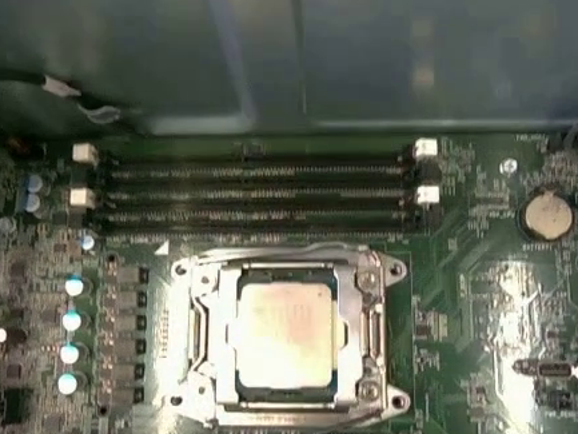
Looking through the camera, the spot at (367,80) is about 20.3 cm away.
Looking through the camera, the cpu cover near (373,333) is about 21.7 cm away.
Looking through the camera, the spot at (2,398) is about 21.6 cm away.
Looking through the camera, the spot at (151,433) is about 21.9 cm away.
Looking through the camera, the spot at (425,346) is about 22.0 cm away.
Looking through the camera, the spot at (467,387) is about 21.5 cm away.
